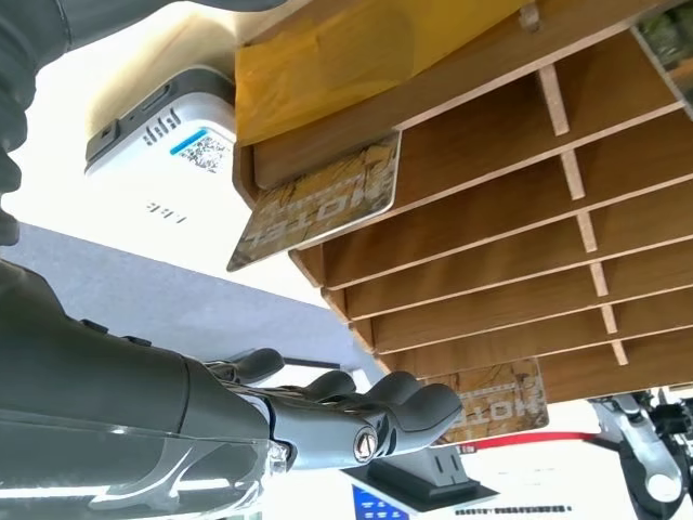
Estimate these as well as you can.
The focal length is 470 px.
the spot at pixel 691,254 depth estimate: 18 cm
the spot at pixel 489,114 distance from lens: 15 cm
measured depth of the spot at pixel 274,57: 17 cm
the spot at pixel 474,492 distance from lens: 144 cm
